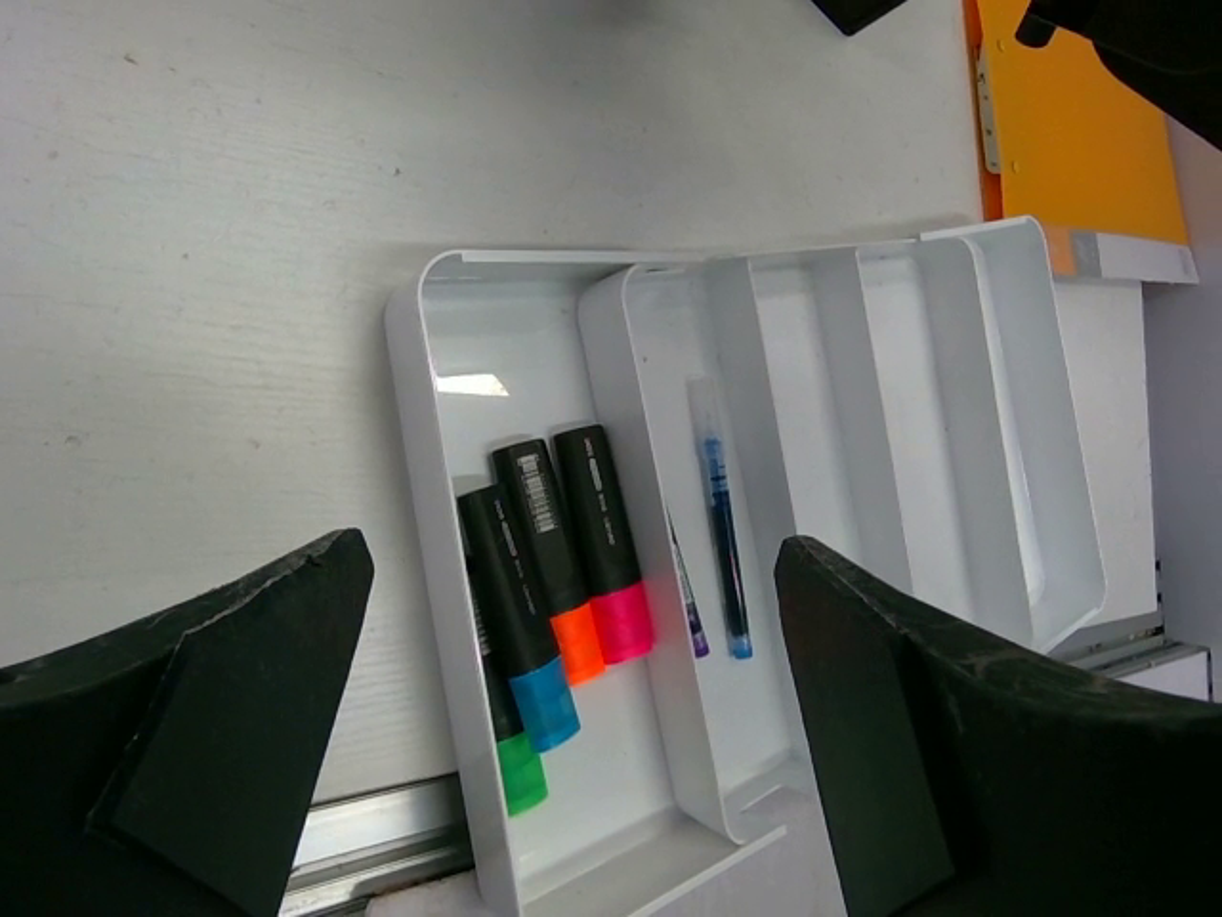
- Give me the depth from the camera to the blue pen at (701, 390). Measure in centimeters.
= 37.4
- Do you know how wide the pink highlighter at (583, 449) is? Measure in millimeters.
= 24
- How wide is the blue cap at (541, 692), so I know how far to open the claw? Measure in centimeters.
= 2.2
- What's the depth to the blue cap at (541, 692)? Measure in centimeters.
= 29.2
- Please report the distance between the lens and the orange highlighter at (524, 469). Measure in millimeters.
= 310
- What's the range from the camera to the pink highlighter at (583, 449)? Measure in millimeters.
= 326
